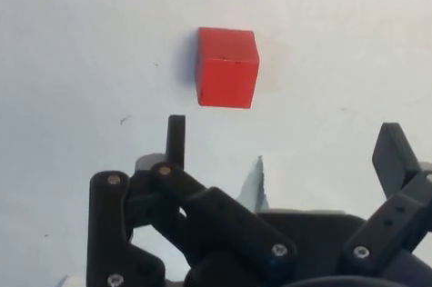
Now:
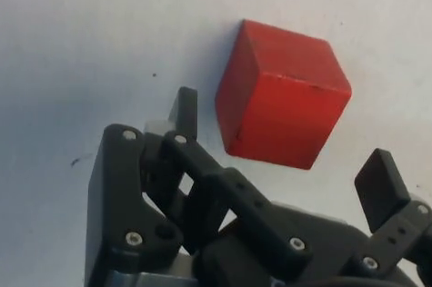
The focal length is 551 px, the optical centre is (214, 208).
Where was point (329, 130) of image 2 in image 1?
[253, 84]
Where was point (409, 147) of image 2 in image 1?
[327, 85]
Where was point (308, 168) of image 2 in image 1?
[249, 107]
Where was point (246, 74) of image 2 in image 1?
[201, 59]
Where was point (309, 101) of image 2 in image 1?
[236, 70]
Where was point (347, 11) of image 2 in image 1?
[259, 12]
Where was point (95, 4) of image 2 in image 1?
[117, 32]
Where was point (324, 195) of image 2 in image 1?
[281, 123]
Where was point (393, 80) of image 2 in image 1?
[301, 46]
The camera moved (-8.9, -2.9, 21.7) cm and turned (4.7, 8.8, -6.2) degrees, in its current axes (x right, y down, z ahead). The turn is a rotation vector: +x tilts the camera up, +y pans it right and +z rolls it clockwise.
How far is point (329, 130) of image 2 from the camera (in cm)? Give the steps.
Same point in image 1: (253, 84)
Lens distortion: small
Without the rotation = (253, 84) rotated by (-4.7, -8.8, 6.2) degrees = (179, 131)
Parallax in x = 179 - 329 = -150 px
Pixels from centre = 179 - 214 = -35 px
Depth = (focal length · move right - pixels from centre · move ahead) / parallax = (551 · (-8.9) - (-35) · 21.7) / (-150) = (-4903.9 - (-759.5)) / (-150) = -4144.4 / (-150) = 27.6 cm
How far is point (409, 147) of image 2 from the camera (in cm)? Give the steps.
Same point in image 1: (327, 85)
Lens distortion: small
Without the rotation = (327, 85) rotated by (-4.7, -8.8, 6.2) degrees = (250, 142)
Parallax in x = 250 - 409 = -159 px
Pixels from centre = 250 - 214 = 36 px
Depth = (focal length · move right - pixels from centre · move ahead) / parallax = (551 · (-8.9) - 36 · 21.7) / (-159) = (-4903.9 - 781.2) / (-159) = -5685.1 / (-159) = 35.8 cm
